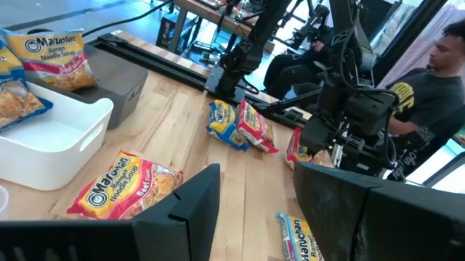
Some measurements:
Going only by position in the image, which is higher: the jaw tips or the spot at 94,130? The spot at 94,130
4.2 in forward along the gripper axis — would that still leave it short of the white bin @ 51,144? Yes
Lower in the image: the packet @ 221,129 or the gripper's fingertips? The gripper's fingertips
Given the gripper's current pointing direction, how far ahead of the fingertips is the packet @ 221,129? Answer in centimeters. 39 cm
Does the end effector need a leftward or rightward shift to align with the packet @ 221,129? Left
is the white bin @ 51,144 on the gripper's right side No
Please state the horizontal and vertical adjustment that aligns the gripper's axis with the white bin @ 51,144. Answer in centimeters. 29 cm left / 8 cm down
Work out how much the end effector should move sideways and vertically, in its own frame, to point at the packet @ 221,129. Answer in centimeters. 4 cm left / 11 cm down
